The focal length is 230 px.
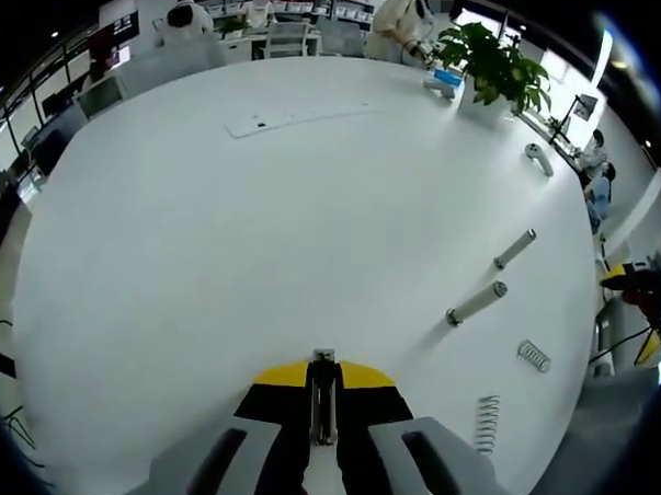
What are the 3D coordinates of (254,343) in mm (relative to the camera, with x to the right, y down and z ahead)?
(-50, 63, 137)

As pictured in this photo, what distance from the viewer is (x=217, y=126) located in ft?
0.942

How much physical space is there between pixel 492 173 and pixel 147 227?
1.665ft

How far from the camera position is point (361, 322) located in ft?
0.510

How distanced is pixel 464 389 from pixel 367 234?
0.155m

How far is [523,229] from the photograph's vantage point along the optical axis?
0.254 m

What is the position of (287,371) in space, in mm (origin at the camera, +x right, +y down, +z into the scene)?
(-19, 55, 91)

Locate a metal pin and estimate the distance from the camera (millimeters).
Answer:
(323,394), 106 millimeters

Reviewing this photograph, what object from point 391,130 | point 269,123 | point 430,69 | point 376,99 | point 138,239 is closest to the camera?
point 138,239

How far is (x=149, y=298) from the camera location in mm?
139

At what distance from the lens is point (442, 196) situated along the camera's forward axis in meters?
0.251

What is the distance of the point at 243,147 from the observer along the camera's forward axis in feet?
0.843

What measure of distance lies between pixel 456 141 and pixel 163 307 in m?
0.504

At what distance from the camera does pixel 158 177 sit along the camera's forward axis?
0.702 ft

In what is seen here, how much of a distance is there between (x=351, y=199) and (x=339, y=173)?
42 millimetres

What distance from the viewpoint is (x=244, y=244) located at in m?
0.178

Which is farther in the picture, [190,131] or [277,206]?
[190,131]

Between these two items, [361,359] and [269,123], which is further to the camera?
[269,123]
